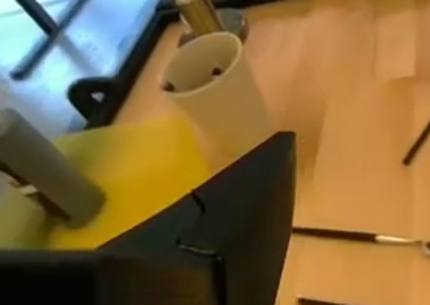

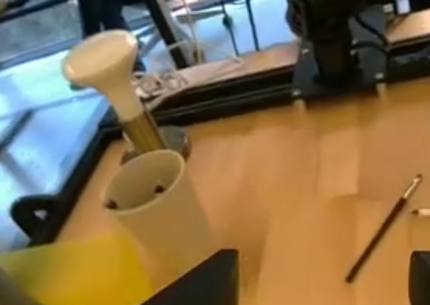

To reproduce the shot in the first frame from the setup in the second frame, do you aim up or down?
down
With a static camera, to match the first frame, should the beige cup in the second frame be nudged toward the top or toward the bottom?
toward the top
